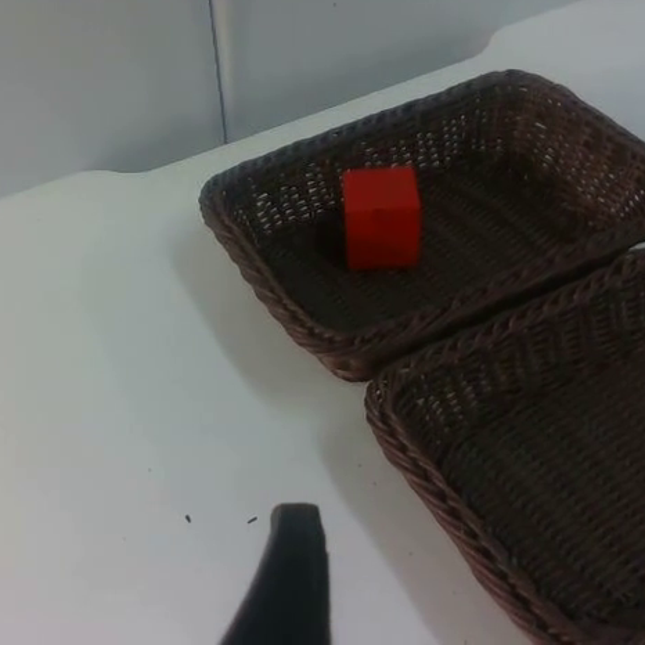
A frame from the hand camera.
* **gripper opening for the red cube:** 2 inches
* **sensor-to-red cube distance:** 22 inches
